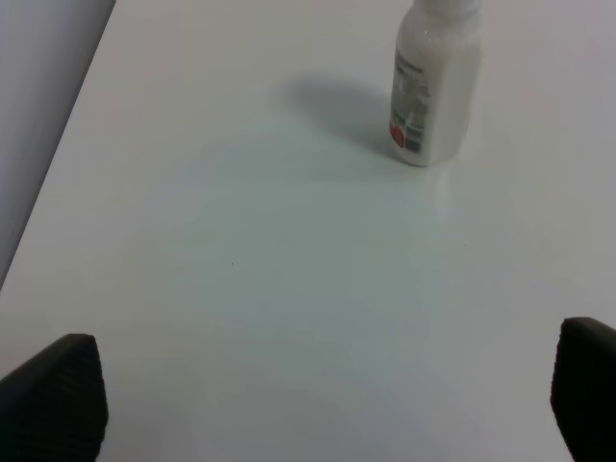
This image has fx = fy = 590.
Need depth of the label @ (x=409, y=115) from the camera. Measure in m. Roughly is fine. 0.40 metres
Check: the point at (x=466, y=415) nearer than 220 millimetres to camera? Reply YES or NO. NO
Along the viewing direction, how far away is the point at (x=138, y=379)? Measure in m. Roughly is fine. 0.38 metres
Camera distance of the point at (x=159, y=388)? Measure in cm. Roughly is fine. 37 centimetres
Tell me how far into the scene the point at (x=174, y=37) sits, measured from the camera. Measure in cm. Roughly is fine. 54 centimetres
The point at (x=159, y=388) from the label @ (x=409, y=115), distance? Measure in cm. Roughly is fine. 24 centimetres
